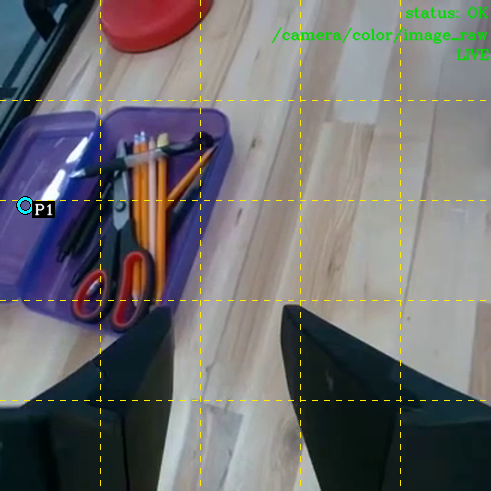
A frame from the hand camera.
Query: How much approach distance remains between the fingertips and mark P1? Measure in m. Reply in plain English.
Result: Around 0.363m forward.
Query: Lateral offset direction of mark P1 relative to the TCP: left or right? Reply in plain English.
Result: That's left.
